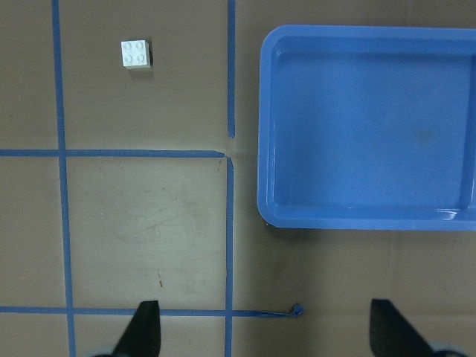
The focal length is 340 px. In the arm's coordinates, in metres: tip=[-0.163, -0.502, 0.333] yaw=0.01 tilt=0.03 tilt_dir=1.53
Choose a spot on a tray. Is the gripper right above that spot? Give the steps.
Tray: pixel (364, 126)
Spot straight below the gripper: (250, 201)
Offset right in the picture ≈ 0.162 m
Offset up in the picture ≈ 0.102 m
Picture right, in the arm's axes = (cos(yaw), sin(yaw)) = (cos(0.01), sin(0.01)) = (1.000, 0.010)
Picture up, in the arm's axes = (-sin(yaw), cos(yaw)) = (-0.010, 1.000)
Move = offset right · picture right + offset up · picture up = 0.162 · (1.000, 0.010) + 0.102 · (-0.010, 1.000) = (0.161, 0.104) m
New position = tip + move = (-0.163, -0.502) + (0.161, 0.104) = (-0.002, -0.398) m
Length of the move = √(0.161² + 0.104²) = 0.192 m
Lined up (within 0.02 m)? 0.192 ≥ 0.02, so no
